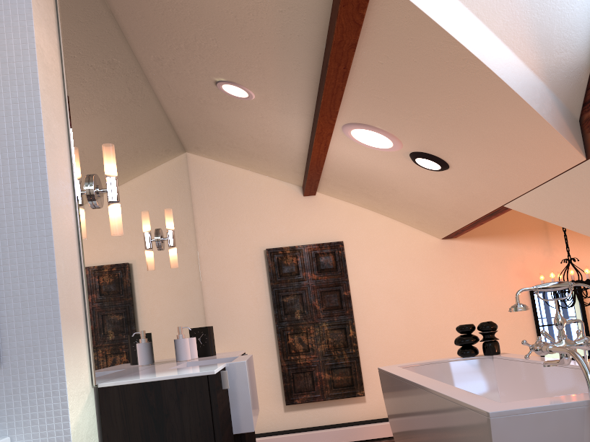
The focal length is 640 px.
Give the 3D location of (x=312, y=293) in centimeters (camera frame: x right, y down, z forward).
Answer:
(14, 59, 522)

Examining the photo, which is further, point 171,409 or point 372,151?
point 372,151

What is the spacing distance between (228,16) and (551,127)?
1456mm

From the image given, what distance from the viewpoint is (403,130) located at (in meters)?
3.40

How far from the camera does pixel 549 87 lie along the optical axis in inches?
108

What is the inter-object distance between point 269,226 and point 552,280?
2.30 metres

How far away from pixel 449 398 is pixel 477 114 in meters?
1.32

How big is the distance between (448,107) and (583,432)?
5.28 feet

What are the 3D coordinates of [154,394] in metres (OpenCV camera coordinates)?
(-0.44, 0.55, 2.00)

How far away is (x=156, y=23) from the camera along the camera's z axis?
3.12 metres

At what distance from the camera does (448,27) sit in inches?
92.8

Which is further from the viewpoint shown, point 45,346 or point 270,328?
point 270,328

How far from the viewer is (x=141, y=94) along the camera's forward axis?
3616 mm

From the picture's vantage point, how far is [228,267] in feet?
17.4

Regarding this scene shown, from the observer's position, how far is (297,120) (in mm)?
3826

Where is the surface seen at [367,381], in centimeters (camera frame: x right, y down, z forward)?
(60, 132, 516)

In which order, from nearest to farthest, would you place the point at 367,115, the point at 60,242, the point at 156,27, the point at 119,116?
the point at 60,242 < the point at 119,116 < the point at 156,27 < the point at 367,115

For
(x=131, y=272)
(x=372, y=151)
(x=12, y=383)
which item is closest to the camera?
(x=12, y=383)

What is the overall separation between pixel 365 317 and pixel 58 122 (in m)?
3.63

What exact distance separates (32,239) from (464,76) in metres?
1.74

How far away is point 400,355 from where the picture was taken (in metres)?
5.20

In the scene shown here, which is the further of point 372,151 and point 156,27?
point 372,151

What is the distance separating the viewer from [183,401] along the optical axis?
2002 mm
